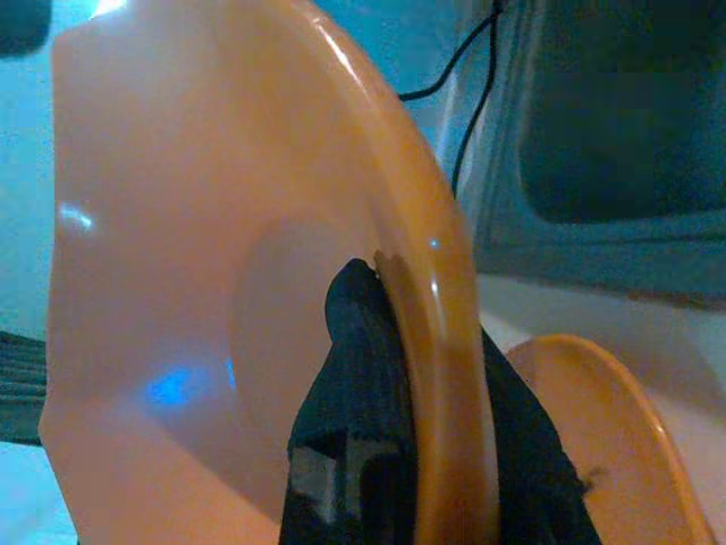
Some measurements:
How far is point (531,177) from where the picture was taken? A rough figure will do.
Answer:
About 13 inches
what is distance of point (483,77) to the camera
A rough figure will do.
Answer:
About 17 inches
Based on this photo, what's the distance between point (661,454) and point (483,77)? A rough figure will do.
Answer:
About 15 inches
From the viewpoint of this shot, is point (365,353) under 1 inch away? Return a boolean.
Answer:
False
